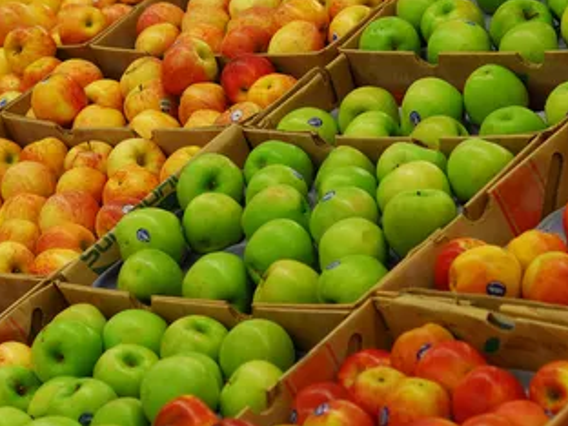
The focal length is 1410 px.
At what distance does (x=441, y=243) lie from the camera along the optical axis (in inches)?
84.5

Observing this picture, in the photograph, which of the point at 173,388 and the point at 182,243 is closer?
the point at 173,388

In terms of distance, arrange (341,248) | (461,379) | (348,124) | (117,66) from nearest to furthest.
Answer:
1. (461,379)
2. (341,248)
3. (348,124)
4. (117,66)

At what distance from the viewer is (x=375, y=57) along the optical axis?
281cm

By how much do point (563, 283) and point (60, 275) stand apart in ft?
2.94

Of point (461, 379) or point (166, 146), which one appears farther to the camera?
point (166, 146)

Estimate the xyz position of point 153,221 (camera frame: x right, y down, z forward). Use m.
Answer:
(-0.23, 0.01, 2.44)

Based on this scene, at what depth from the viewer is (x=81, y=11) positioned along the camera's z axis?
340 cm

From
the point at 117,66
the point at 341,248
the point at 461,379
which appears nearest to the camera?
the point at 461,379

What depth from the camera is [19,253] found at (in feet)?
8.59

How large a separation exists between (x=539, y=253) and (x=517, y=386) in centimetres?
34

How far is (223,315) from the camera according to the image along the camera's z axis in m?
2.16

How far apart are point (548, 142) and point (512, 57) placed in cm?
39

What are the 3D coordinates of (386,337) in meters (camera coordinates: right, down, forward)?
(0.15, 0.18, 2.02)

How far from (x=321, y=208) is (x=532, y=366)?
0.56 m

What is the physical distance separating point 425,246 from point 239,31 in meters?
1.09

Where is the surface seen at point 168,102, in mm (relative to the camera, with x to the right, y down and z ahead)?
(-248, -236, 3016)

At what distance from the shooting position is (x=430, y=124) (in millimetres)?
2513

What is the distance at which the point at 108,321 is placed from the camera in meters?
2.24

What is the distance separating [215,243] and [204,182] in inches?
5.0

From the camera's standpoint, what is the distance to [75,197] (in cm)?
272

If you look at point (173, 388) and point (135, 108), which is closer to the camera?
point (173, 388)

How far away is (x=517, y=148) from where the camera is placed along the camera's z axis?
2.35 metres
